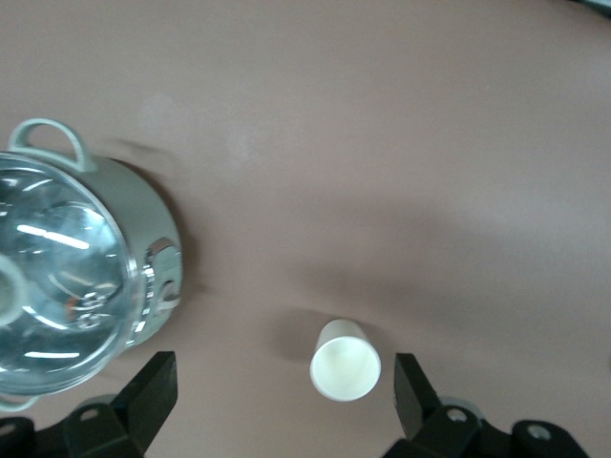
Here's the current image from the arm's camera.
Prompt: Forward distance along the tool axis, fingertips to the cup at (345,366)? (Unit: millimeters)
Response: 253 millimeters

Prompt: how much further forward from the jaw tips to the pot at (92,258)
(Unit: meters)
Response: 0.282 meters

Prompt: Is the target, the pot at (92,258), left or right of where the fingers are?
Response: Left

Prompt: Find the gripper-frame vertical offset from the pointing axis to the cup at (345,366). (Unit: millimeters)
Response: Down 115 millimeters

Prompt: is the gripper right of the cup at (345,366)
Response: No

